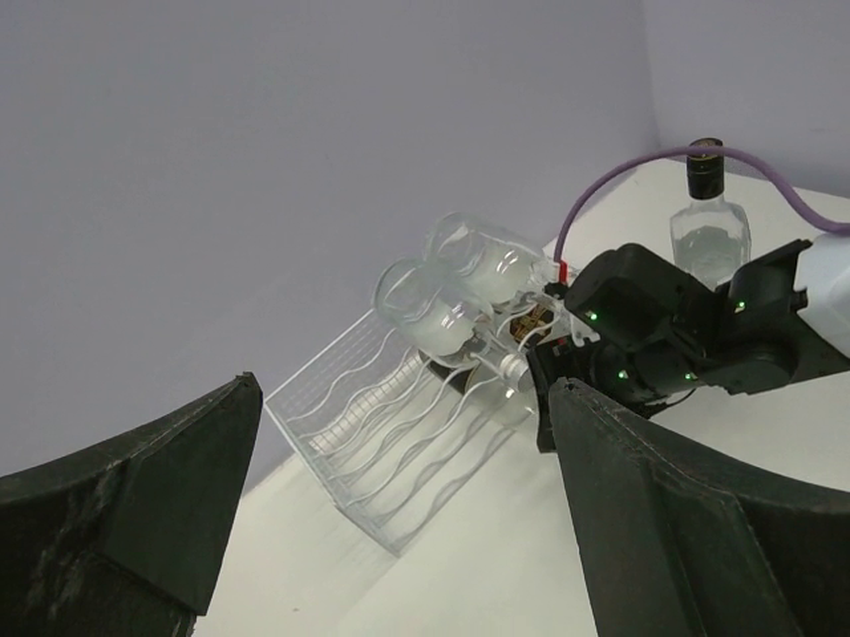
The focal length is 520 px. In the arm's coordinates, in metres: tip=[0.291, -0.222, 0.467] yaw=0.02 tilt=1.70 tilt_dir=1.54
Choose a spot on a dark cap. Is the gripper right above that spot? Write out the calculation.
Dark cap: pixel (707, 169)
Spot straight below the gripper: below the picture
Gap right in the picture ≈ 0.199 m
Gap up in the picture ≈ 0.323 m
Picture right, in the arm's axes = (cos(yaw), sin(yaw)) = (cos(0.02), sin(0.02)) = (1.000, 0.020)
Picture up, in the arm's axes = (-sin(yaw), cos(yaw)) = (-0.020, 1.000)
Move = gap right · picture right + gap up · picture up = 0.199 · (1.000, 0.020) + 0.323 · (-0.020, 1.000) = (0.193, 0.327) m
Target = tip + move = (0.291, -0.222) + (0.193, 0.327) = (0.484, 0.105) m
Distance to move = √(0.193² + 0.327²) = 0.380 m
Lined up (within 0.02 m)? 0.380 ≥ 0.02, so no
